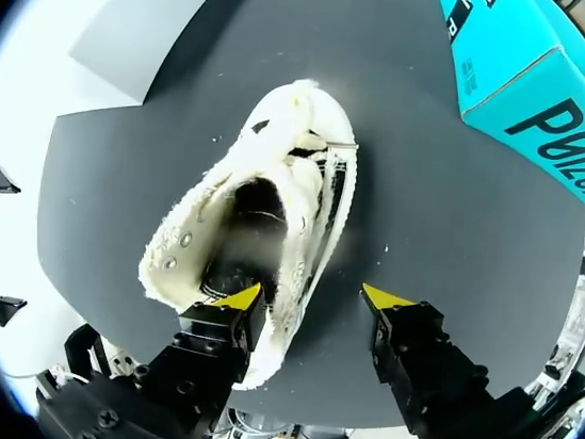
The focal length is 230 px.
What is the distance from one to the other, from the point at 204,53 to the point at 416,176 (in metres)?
0.28

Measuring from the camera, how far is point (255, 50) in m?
0.20

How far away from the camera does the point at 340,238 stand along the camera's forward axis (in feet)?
0.63

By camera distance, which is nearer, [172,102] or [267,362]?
[267,362]

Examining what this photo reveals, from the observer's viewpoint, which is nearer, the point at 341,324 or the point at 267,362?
the point at 267,362

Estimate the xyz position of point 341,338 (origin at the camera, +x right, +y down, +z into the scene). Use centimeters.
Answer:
(4.5, 11.5, 19.1)

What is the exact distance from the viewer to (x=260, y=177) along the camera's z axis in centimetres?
11.7

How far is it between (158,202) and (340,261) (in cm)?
19.6

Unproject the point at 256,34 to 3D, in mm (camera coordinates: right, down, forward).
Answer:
(-50, -221, 201)

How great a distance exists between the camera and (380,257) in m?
0.19

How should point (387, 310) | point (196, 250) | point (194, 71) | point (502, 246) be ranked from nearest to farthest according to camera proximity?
1. point (387, 310)
2. point (196, 250)
3. point (502, 246)
4. point (194, 71)

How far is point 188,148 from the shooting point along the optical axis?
8.20 inches

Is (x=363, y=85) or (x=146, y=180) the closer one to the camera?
(x=363, y=85)

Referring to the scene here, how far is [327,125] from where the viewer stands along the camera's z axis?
0.441 feet

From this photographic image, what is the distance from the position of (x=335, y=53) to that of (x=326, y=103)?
0.12 meters

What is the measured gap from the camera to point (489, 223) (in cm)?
17.3

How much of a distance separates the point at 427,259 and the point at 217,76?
0.959 ft

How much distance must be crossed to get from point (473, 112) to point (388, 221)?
0.15 meters

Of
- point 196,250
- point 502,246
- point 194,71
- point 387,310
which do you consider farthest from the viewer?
point 194,71

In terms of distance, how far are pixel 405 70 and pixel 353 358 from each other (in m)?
0.31

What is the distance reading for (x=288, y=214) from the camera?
0.11 metres

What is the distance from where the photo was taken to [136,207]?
0.22m

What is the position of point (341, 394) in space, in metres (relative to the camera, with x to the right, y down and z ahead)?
(0.049, 0.198, 0.191)
